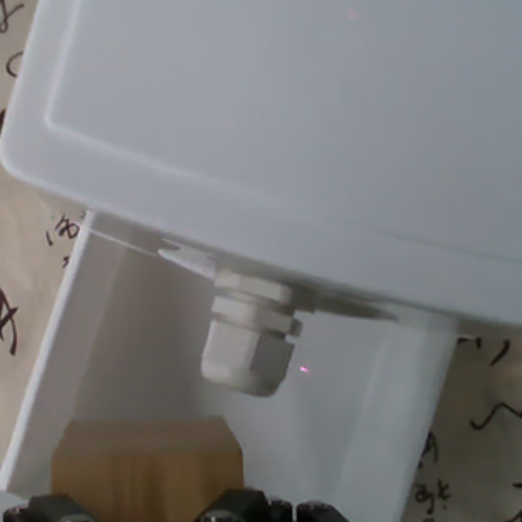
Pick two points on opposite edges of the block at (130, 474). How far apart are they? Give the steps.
Actual size: about 3.8 cm
Edges: (52, 477), (242, 472)
Size in pixels = sqrt((242 - 52)^2 + (477 - 472)^2) = 190 px
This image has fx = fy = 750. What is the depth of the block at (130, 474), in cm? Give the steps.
Depth = focal length * actual size / size in pixels = 750 * 3.8 / 190 = 15.0 cm
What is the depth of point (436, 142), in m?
0.19
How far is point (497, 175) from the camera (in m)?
0.19
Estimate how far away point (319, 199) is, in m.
0.19
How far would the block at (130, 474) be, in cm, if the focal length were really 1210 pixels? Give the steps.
Depth = focal length * actual size / size in pixels = 1210 * 3.8 / 190 = 24.2 cm
